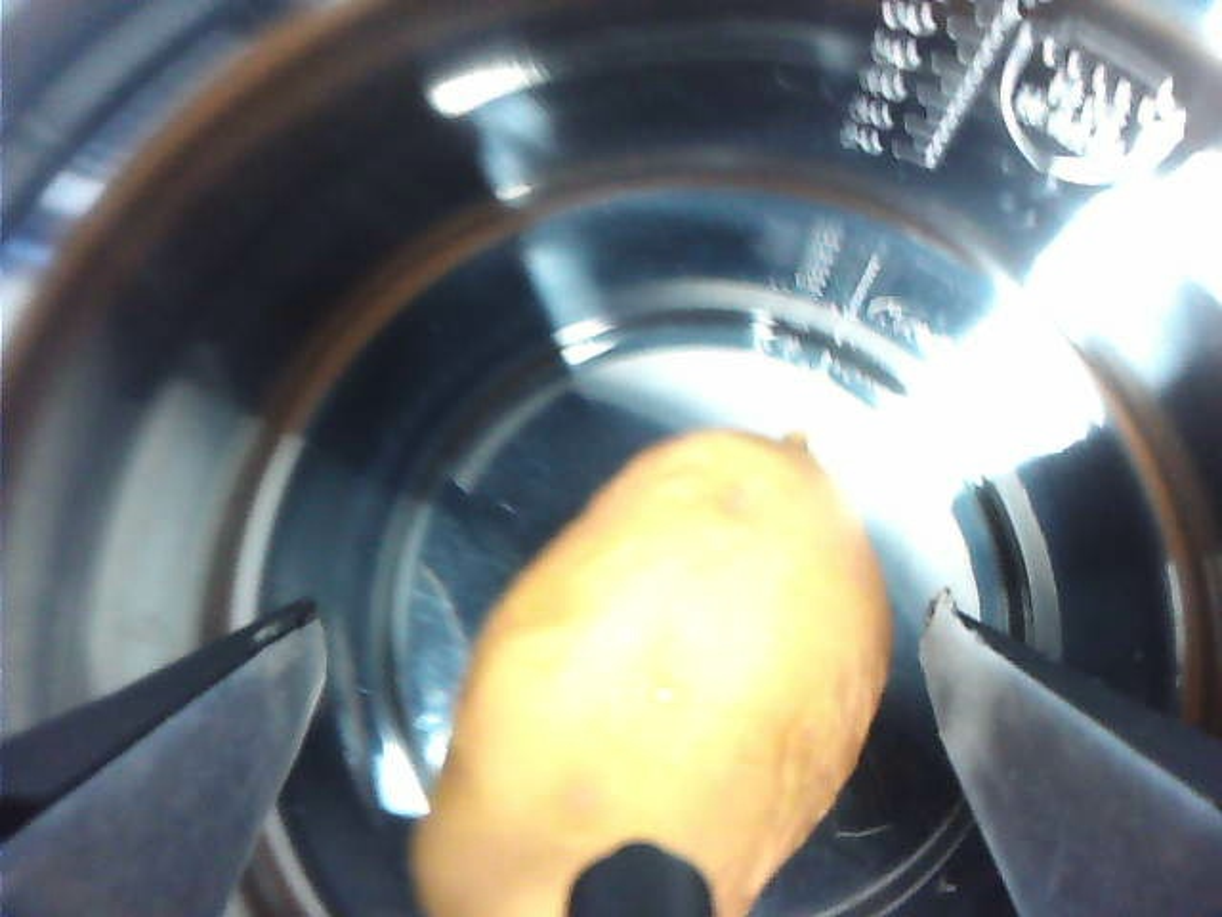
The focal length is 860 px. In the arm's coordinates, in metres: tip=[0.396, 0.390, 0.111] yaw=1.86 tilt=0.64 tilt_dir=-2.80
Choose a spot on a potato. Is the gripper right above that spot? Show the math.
Potato: at (659, 669)
Where the gripper would land: (625, 622)
Offset right in the image ≈ 0.006 m
Offset up in the image ≈ -0.008 m
Image right, in the arm's axes = (cos(yaw), sin(yaw)) = (cos(1.86), sin(1.86)) = (-0.285, 0.958)
Image up, in the arm's axes = (-sin(yaw), cos(yaw)) = (-0.958, -0.285)
Move = offset right × image right + offset up × image up = 0.006 × (-0.285, 0.958) + (-0.008) × (-0.958, -0.285) = (0.006, 0.008) m
New position = tip + move = (0.396, 0.390) + (0.006, 0.008) = (0.402, 0.398) m
Distance to move = √(0.006² + 0.008²) = 0.010 m
Lined up (within 0.02 m)? 0.010 < 0.02, so yes
